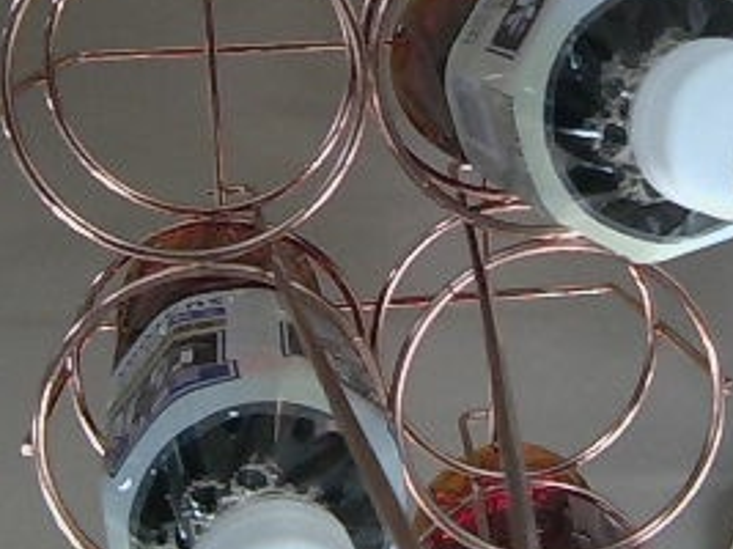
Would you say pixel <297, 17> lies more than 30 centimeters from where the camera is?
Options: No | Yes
Yes
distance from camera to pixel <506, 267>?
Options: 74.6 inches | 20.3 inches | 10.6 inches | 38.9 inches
20.3 inches
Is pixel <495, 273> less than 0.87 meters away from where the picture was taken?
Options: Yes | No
Yes
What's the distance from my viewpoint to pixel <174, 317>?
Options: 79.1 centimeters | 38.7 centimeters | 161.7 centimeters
38.7 centimeters
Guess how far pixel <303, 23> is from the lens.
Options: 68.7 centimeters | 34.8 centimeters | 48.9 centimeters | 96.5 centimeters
48.9 centimeters
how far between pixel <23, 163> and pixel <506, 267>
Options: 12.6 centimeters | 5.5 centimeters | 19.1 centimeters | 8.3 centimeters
19.1 centimeters
